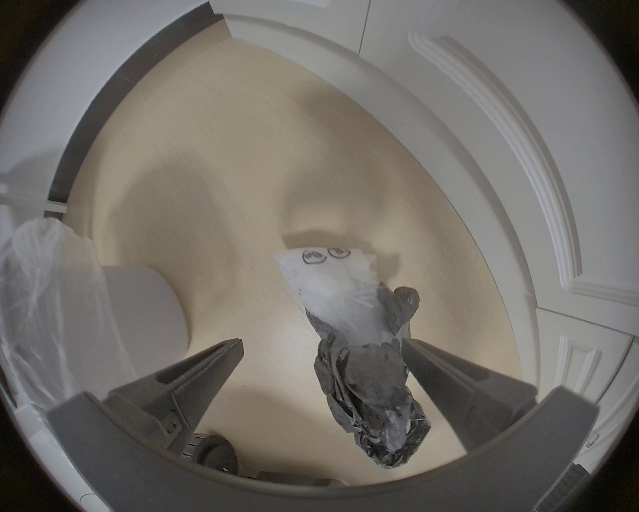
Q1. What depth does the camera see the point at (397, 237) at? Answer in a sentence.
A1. The depth of the point at (397, 237) is 213 mm.

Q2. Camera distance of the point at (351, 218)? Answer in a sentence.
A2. In camera coordinates, the point at (351, 218) has a depth of 211 mm.

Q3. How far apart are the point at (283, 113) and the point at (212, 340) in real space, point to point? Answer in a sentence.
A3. The distance of the point at (283, 113) from the point at (212, 340) is about 348 mm.

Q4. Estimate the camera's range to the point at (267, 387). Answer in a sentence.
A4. The point at (267, 387) has a depth from the camera of 214 mm.

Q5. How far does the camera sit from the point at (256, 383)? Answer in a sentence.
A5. The point at (256, 383) is at a depth of 214 mm.

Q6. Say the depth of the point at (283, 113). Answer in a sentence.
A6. The distance between the camera and the point at (283, 113) comes out to 206 mm.

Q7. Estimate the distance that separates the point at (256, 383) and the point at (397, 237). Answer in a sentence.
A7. Between the point at (256, 383) and the point at (397, 237), the distance is 291 mm.

